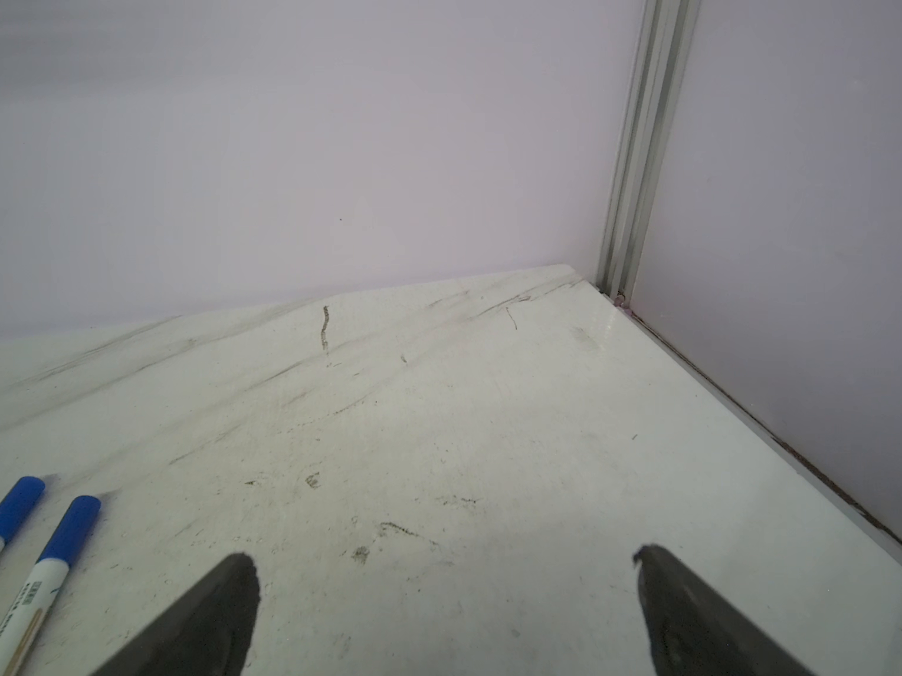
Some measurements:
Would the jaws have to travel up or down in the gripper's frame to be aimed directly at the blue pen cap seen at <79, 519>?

Down

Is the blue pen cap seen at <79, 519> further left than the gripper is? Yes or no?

Yes

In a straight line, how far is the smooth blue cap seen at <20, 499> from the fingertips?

265mm

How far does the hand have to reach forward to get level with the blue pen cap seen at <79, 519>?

87mm

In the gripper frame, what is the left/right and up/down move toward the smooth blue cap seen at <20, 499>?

230mm to the left, 84mm down

